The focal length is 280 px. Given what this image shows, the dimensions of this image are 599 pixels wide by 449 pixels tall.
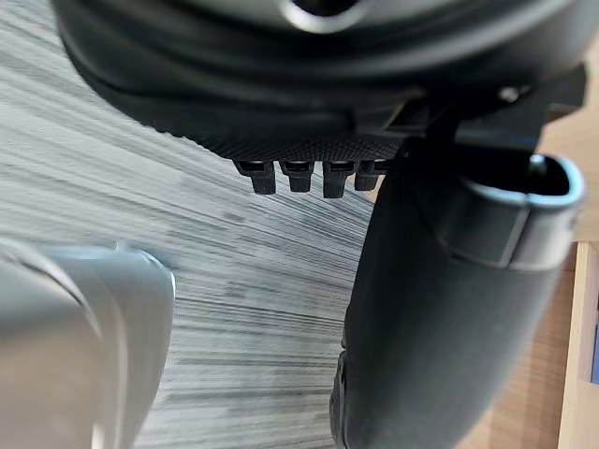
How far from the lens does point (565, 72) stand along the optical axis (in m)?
0.042

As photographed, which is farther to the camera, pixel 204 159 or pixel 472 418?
pixel 204 159

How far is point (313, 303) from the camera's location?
752 mm

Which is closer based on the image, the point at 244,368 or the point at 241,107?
the point at 241,107

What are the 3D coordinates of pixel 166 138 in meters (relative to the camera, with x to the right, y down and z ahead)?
(-0.282, -0.191, 0.540)

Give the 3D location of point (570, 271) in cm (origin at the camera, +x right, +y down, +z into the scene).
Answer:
(59.2, 7.8, 63.4)

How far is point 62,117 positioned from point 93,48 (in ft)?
1.893

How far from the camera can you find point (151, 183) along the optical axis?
524 mm

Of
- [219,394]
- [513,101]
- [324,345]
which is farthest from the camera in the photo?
[324,345]

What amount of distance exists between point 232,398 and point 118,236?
0.416 m

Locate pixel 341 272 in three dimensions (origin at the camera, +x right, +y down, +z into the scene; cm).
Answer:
(8.5, 10.2, 81.0)

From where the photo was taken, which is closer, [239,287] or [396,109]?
[396,109]

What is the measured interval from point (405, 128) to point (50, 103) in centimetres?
61.8

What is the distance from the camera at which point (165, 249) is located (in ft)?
1.772

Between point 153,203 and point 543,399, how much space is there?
3.063 feet

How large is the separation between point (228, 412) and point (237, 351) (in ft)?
0.424

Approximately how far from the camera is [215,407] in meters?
0.595

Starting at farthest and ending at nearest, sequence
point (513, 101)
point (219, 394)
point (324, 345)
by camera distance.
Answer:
1. point (324, 345)
2. point (219, 394)
3. point (513, 101)

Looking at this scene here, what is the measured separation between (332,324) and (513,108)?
2.606ft

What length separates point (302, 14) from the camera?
0.037 metres

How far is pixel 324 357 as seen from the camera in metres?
0.771

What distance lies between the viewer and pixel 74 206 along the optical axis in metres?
0.462

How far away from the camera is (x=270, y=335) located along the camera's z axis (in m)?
0.675
